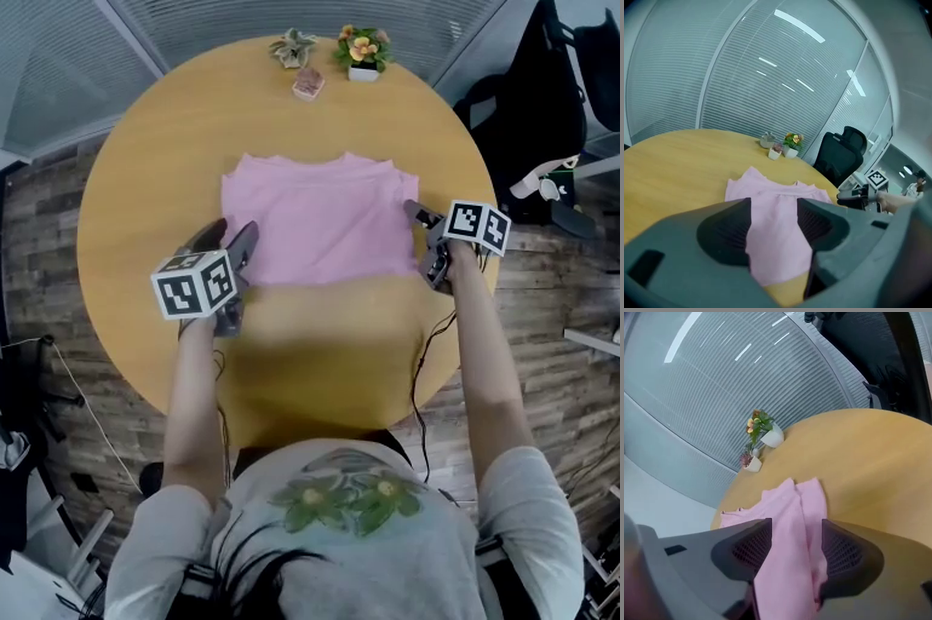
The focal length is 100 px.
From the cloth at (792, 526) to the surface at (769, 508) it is 3.1 in.
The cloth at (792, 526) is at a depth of 5.9 in.
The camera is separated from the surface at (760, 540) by 3.1 in.
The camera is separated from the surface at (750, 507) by 11.7 in.
